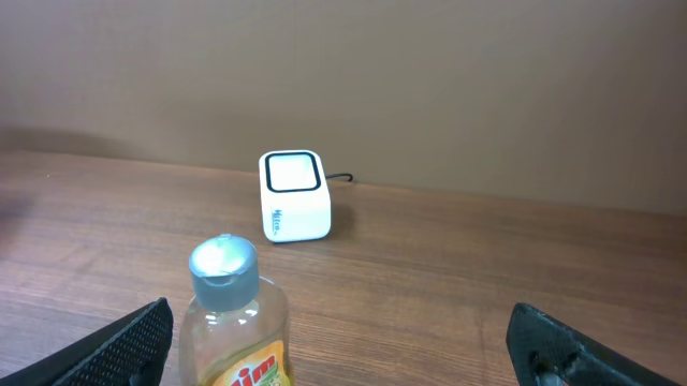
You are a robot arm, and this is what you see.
**Question:** Camera-wise, the white barcode scanner or the bottle, which is closer?
**Answer:** The bottle

**Question:** Measure the width of the white barcode scanner from the image. Roughly is fine. Spell it out.
**Answer:** Nine centimetres

**Question:** distance the bottle at (234,326) and the white barcode scanner at (294,192)
Roughly is fine. Spell it out.
**Answer:** Thirty centimetres

